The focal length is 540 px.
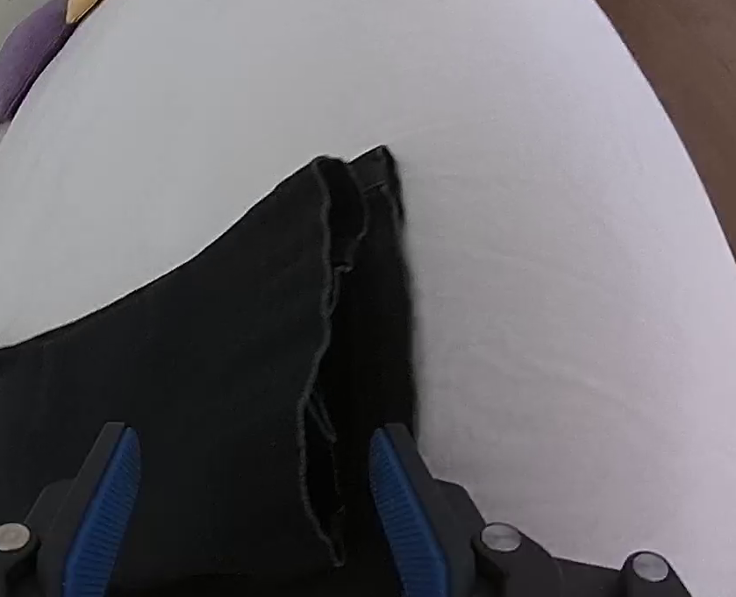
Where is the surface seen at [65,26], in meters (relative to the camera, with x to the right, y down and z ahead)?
(-0.621, -0.596, 0.904)

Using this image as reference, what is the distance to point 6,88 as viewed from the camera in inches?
34.54

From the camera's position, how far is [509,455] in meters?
0.145

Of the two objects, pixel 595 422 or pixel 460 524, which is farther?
pixel 595 422

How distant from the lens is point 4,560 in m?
0.060

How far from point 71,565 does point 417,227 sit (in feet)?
0.528

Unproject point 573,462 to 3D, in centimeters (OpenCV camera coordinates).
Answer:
(5.8, 4.4, 13.4)

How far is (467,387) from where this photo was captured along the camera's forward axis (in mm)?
162

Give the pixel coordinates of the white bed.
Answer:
(556, 212)

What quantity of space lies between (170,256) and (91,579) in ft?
0.767

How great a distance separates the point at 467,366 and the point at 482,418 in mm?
18

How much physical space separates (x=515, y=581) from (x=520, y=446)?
0.075 metres

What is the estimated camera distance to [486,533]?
84 millimetres

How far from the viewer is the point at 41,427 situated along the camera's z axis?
0.264m

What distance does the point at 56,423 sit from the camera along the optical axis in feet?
0.840

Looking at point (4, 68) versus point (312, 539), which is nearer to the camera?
point (312, 539)

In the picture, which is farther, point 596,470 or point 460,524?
point 596,470

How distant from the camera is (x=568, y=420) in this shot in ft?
0.457
